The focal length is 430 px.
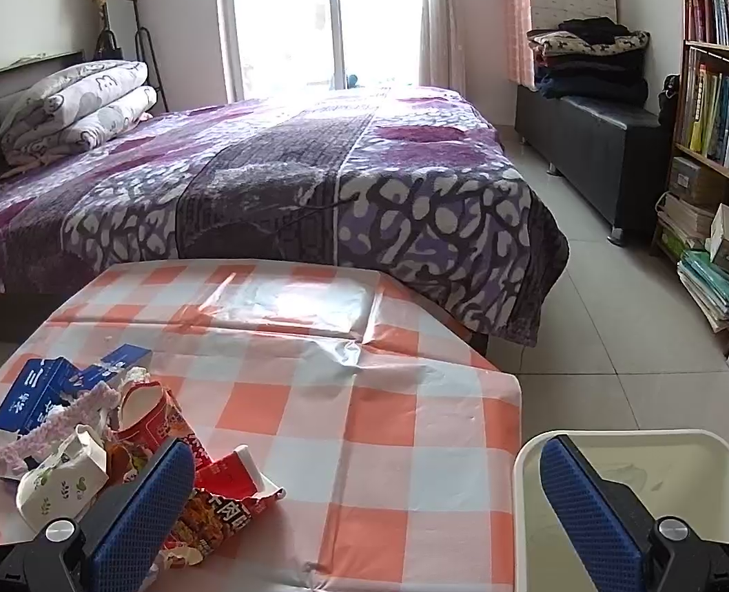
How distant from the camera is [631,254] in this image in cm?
110.7

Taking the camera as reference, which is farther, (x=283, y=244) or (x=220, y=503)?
(x=283, y=244)

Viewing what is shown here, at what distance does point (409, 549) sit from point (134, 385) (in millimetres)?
225

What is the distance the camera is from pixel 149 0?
204.2 cm

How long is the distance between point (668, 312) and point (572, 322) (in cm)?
29.4

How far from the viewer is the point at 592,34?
1.380 meters

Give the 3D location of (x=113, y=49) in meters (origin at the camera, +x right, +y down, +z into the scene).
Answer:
(-1.456, -1.463, 1.852)

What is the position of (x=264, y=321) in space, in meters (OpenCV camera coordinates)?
(-0.107, 0.026, 0.448)

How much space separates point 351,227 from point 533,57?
5.385ft

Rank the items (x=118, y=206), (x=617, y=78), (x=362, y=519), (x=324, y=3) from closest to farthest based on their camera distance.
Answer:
1. (x=362, y=519)
2. (x=118, y=206)
3. (x=617, y=78)
4. (x=324, y=3)

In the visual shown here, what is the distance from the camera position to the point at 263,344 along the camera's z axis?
41.4cm

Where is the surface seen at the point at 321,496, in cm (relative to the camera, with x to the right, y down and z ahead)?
(-3.1, 14.2, 27.8)

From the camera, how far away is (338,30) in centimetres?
221.9

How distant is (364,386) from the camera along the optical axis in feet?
1.187

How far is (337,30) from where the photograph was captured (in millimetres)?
2219

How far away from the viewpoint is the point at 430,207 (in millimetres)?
569

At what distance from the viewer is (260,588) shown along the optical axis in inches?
8.58

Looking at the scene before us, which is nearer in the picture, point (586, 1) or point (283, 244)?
point (283, 244)

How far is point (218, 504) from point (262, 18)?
2821mm

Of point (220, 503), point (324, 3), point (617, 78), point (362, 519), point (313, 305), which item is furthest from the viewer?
point (324, 3)

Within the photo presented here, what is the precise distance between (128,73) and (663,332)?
2.270 metres

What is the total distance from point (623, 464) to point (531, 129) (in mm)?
2040

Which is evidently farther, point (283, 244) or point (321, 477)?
point (283, 244)
